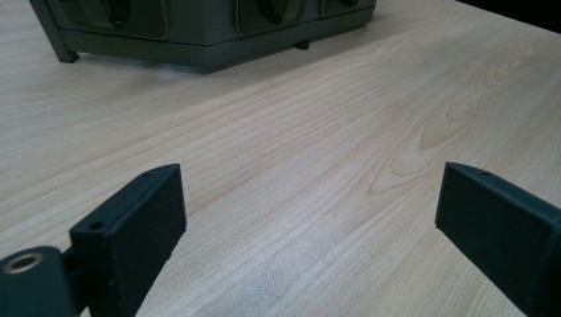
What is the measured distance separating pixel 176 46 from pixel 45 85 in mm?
111

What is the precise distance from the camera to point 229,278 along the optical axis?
139 mm

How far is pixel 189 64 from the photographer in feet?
0.832

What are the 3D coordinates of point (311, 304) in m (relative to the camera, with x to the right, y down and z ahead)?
(0.015, 0.069, 0.134)

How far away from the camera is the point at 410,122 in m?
0.247

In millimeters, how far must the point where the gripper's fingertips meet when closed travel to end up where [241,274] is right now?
65

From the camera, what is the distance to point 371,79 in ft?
0.962

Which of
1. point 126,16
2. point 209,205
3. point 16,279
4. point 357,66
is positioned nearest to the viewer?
point 16,279

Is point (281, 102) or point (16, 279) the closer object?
point (16, 279)

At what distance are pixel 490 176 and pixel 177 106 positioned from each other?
212 millimetres

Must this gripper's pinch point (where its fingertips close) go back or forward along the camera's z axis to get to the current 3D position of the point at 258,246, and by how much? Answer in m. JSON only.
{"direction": "forward", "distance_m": 0.040}

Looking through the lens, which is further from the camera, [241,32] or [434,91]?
[434,91]

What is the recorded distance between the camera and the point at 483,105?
0.281 metres

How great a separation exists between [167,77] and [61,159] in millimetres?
115

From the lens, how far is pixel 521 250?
6.9cm

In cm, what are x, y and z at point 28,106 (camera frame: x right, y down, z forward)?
(-18.8, -3.9, 21.3)

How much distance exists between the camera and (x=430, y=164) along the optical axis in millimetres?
211

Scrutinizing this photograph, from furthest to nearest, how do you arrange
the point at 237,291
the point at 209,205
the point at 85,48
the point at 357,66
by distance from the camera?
the point at 357,66 → the point at 85,48 → the point at 209,205 → the point at 237,291

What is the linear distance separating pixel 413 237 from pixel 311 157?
0.081 metres

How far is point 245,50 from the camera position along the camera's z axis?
0.275 m

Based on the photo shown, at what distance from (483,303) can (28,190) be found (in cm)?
25.2

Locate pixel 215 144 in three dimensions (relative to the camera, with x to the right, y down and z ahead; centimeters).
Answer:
(-4.6, -1.0, 20.4)

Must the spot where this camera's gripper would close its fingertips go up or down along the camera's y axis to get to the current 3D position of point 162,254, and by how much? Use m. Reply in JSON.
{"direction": "down", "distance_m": 0.020}

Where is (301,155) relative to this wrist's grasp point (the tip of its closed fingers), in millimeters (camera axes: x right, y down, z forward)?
(5, -9, 93)

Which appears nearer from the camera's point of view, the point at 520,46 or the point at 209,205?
the point at 209,205

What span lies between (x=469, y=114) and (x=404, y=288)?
19.8 centimetres

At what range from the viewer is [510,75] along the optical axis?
1.098 feet
